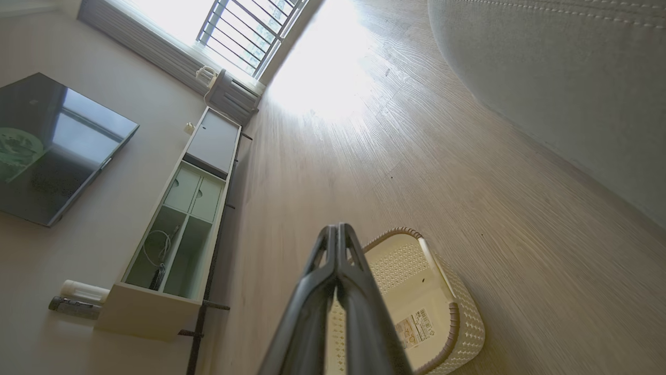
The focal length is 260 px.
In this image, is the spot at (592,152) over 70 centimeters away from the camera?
no
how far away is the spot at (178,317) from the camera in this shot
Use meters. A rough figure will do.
1.17 meters
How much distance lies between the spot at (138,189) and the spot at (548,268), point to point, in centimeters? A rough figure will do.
214 centimeters
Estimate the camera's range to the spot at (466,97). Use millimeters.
674 millimeters
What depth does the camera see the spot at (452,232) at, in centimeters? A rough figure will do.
55 centimeters
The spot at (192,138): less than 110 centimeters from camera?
no
